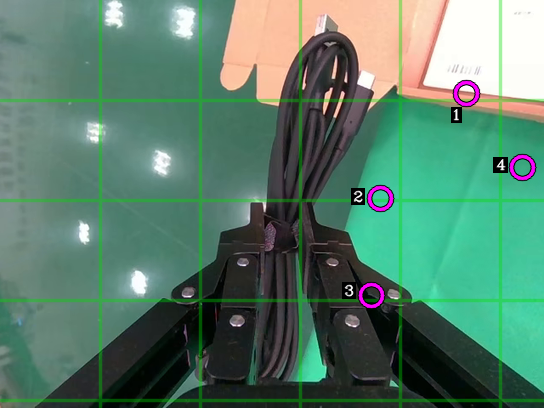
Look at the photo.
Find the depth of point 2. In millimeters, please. 419mm
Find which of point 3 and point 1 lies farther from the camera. point 1
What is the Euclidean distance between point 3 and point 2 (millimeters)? 326mm
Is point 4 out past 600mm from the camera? no
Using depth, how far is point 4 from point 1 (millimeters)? 87mm
